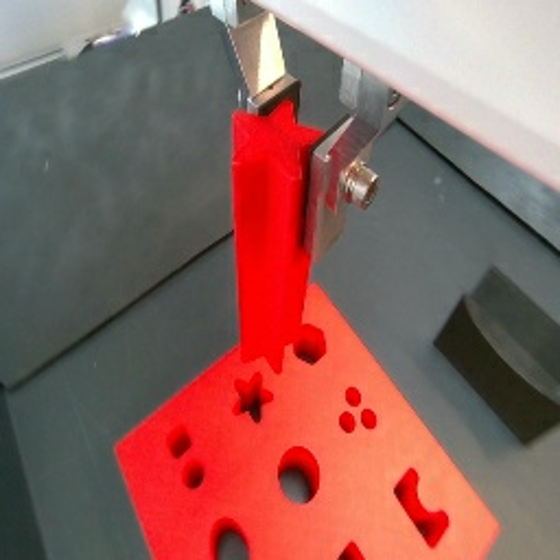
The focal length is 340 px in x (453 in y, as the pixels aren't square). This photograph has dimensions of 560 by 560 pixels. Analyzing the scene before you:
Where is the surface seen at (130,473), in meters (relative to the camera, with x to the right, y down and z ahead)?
(-0.117, 0.118, 0.279)

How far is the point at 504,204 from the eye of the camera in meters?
0.505

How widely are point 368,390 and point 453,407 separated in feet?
0.387

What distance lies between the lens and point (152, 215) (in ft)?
1.333

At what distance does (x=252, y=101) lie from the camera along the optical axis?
0.129m

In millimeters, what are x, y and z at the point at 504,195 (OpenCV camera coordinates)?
(343, -97, 504)

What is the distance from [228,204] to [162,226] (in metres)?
0.088

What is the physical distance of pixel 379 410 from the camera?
0.310 metres

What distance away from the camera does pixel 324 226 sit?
0.131 m

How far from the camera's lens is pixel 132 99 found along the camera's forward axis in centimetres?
38.5

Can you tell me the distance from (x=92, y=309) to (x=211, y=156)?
0.644 ft

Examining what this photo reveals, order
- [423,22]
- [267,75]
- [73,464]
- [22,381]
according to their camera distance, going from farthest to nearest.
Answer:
[22,381]
[73,464]
[267,75]
[423,22]

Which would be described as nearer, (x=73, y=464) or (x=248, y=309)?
(x=248, y=309)

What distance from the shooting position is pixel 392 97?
0.101m

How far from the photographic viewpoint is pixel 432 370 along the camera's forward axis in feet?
1.264

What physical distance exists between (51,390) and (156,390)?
0.110 m

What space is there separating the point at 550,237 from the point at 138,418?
1.836 feet

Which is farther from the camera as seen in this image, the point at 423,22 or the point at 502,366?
the point at 502,366

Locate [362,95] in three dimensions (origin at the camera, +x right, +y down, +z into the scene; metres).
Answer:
(0.028, -0.044, 0.107)

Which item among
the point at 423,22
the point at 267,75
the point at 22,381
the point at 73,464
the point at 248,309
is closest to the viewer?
the point at 423,22

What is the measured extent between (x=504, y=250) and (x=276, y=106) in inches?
18.33

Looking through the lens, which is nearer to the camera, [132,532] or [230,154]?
[132,532]

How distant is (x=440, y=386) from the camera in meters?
0.377
